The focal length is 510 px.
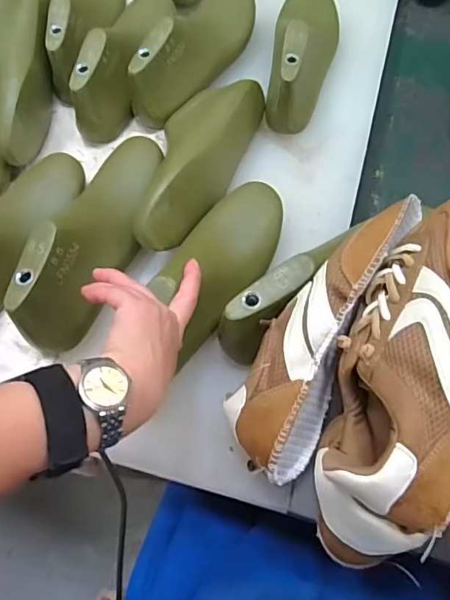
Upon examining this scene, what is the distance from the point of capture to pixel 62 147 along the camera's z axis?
617 millimetres

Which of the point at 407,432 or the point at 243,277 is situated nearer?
the point at 407,432

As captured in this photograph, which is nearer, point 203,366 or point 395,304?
point 395,304

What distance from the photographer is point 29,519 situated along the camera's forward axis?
3.705 ft

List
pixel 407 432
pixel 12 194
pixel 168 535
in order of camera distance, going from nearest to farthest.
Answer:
1. pixel 407 432
2. pixel 168 535
3. pixel 12 194

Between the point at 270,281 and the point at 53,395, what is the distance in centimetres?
20.2

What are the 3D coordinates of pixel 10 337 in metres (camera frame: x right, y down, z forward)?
(-0.210, 0.036, 0.503)

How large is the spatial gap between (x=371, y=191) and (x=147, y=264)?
0.30 m

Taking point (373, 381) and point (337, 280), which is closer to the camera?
point (373, 381)

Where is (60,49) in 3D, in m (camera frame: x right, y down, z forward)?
(-0.195, -0.297, 0.584)

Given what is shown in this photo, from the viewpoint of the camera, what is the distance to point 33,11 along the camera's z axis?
607mm

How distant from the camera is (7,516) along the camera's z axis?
3.711ft

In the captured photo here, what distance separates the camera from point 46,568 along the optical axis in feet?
3.63

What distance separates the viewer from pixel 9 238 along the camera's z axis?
19.48 inches

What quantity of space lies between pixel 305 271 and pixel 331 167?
0.715 feet

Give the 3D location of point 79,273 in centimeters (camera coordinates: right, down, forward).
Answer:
(-13.8, -2.6, 48.1)

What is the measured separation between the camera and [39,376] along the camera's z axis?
310 mm

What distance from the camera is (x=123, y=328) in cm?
35.3

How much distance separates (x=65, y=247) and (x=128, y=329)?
0.15 meters

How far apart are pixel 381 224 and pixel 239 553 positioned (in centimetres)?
32.6

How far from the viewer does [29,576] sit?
1.10 metres

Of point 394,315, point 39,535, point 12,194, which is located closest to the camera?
point 394,315

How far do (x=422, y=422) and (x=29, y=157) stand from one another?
0.51 m
